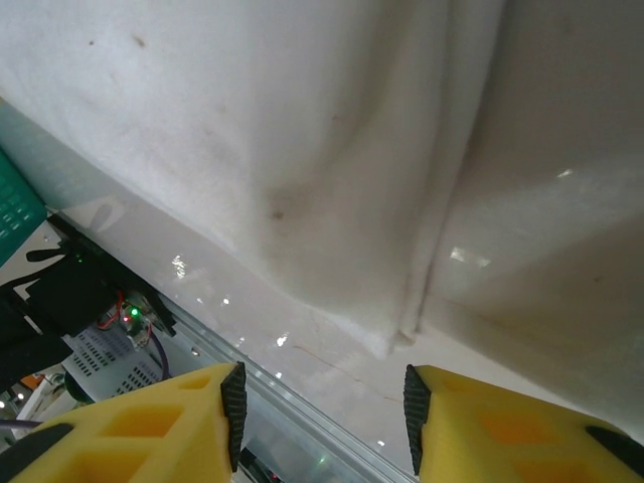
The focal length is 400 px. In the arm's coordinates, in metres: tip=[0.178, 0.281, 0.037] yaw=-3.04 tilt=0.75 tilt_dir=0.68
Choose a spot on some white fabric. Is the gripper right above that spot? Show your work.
White fabric: pixel (280, 123)
Where the gripper would land: (382, 311)
Offset right in the image ≈ -0.030 m
Offset up in the image ≈ 0.046 m
Image right, in the arm's axes = (cos(yaw), sin(yaw)) = (cos(-3.04), sin(-3.04)) = (-0.995, -0.101)
Image up, in the arm's axes = (-sin(yaw), cos(yaw)) = (0.101, -0.995)
Move = offset right * image right + offset up * image up = -0.030 * (-0.995, -0.101) + 0.046 * (0.101, -0.995) = (0.034, -0.043) m
Goal = tip + move = (0.178, 0.281) + (0.034, -0.043) = (0.212, 0.238) m
Length of the move = sqrt(0.034^2 + (-0.043)^2) = 0.055 m
Lined up (within 0.02 m)? 0.055 >= 0.02, so no
